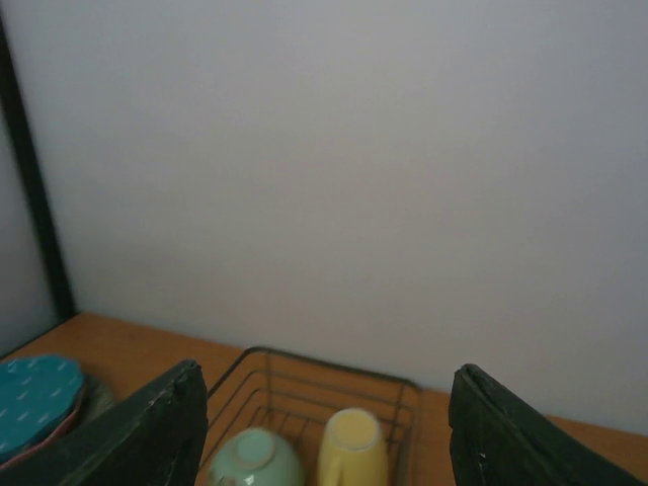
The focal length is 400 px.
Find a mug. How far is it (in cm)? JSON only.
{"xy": [352, 446], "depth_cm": 40.7}
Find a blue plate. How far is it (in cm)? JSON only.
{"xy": [35, 400], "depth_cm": 54.0}
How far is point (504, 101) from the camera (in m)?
0.486
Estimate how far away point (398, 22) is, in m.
0.492
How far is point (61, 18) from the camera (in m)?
0.643
